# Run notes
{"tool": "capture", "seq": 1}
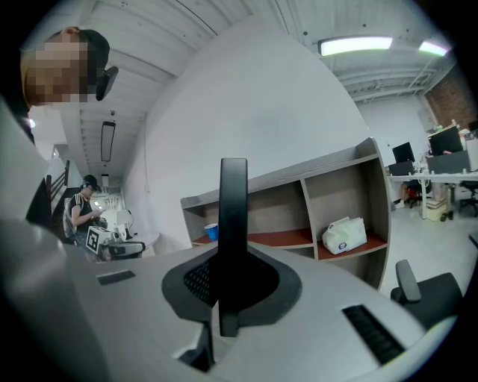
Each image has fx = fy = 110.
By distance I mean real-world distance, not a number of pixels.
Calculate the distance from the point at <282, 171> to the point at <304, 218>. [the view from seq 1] 8.7 inches
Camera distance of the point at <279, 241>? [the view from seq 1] 15.2 inches
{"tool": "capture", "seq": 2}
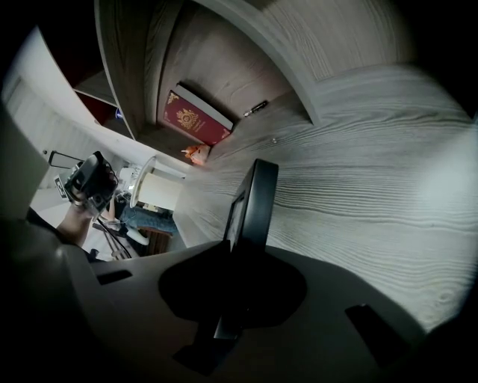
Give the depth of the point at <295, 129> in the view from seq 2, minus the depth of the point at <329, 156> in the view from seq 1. -7.4 inches
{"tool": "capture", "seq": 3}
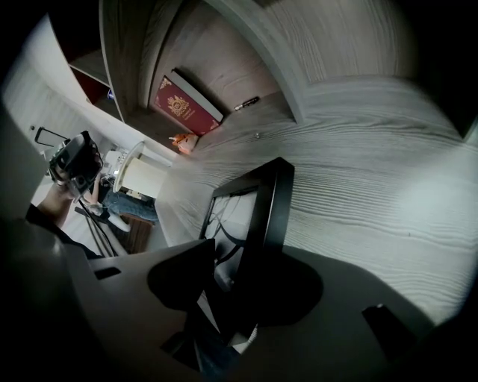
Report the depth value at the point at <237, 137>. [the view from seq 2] 12.3 inches
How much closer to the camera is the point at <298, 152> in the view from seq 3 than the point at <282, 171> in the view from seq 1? 12.5 inches
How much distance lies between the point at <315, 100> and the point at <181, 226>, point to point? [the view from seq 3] 14.8 inches
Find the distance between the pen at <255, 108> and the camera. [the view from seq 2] 10.8 inches
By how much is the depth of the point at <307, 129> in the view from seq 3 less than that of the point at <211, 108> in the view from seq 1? 20.2 inches
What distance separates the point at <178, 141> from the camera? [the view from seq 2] 22.1 inches
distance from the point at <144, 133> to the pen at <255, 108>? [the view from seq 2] 21.9 inches
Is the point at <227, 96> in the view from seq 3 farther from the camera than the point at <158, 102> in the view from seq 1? No
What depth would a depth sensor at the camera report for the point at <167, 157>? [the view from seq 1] 38.2 inches
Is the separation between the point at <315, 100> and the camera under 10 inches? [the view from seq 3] Yes
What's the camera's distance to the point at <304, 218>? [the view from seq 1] 16.5 inches
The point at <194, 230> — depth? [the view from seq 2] 12.8 inches
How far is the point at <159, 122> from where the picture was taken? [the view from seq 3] 18.7 inches
